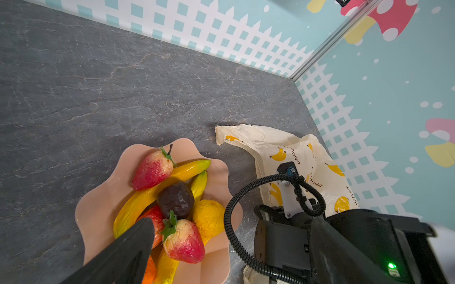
the plastic bag @ (270, 144) is the destination; in depth from the camera, the plate @ (98, 213) goes farther
compared to the plate @ (98, 213), the plastic bag @ (270, 144) is more to the right in this shot.
Vertical direction of the plastic bag @ (270, 144) from the plate @ (98, 213) in the frame: up
